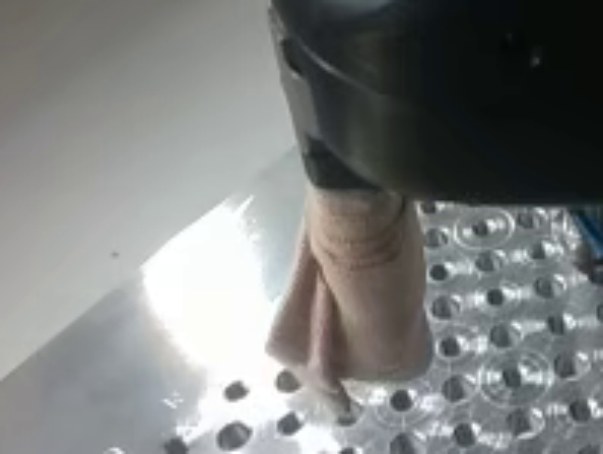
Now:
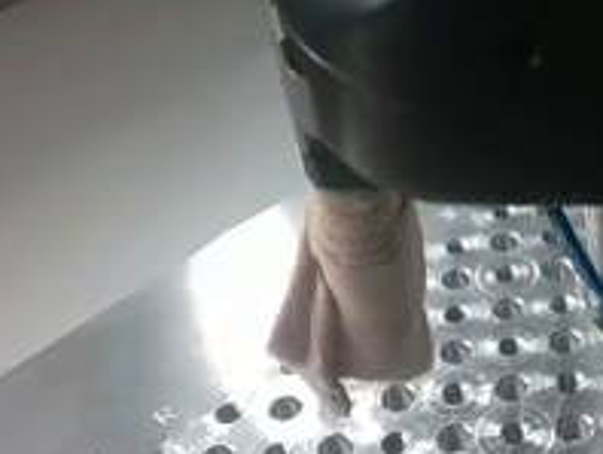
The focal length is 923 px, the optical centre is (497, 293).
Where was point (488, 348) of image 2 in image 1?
[477, 301]
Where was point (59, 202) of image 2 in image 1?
out of view
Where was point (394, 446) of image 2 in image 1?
[402, 402]
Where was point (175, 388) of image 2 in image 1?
[176, 375]
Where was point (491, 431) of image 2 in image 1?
[492, 377]
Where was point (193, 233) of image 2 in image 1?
[120, 220]
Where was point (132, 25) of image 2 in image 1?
[24, 11]
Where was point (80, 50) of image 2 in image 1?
out of view
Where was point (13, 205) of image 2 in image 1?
out of view
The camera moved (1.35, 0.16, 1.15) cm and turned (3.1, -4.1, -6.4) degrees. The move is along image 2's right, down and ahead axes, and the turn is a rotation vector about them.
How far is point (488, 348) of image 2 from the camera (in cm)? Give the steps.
Same point in image 1: (477, 301)
Lens distortion: small
Corrected for the turn = (477, 301) rotated by (-3.1, 4.1, 6.4) degrees = (539, 352)
Shift in x = 539 - 488 = 51 px
Pixels from centre = 539 - 497 = 42 px
Depth = (focal length × move right - pixels from centre × move ahead) / shift = (923 × 1.35 - 42 × 1.15) / 51 = (1246.05 - 48.3) / 51 = 1197.75 / 51 = 23.5 cm
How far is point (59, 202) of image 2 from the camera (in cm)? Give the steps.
Same point in image 1: out of view, so can't triangulate
Estimated depth ≈ 153.5 cm
